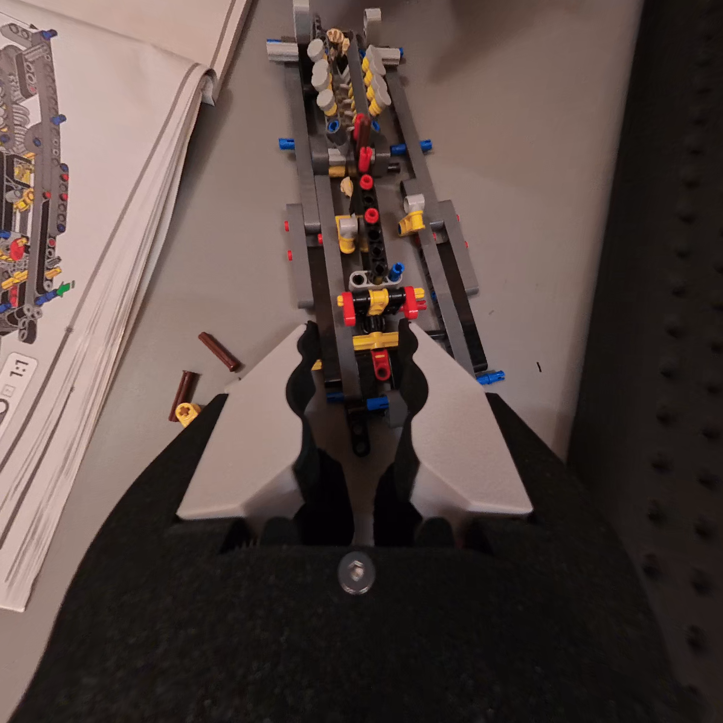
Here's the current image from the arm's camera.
Question: Can you tell how far the open instruction booklet located at (78, 195) is from the camera?
Answer: Roughly 5.7 inches from the viewpoint.

Question: Can you tell how far the dark perforated mat located at (664, 274) is from the camera?
Answer: Roughly 6.1 inches from the viewpoint.

Question: Can you tell how far pixel (261, 78) is from the camera?
Answer: Roughly 6.9 inches from the viewpoint.

Question: Can you tell how far pixel (625, 205) is from the camera?
Answer: Roughly 6.7 inches from the viewpoint.

Question: Can you tell how far pixel (496, 173) is from the camera?
Answer: Roughly 7.1 inches from the viewpoint.

Question: Can you tell how far pixel (26, 209) is from the camera?
Answer: Roughly 5.7 inches from the viewpoint.

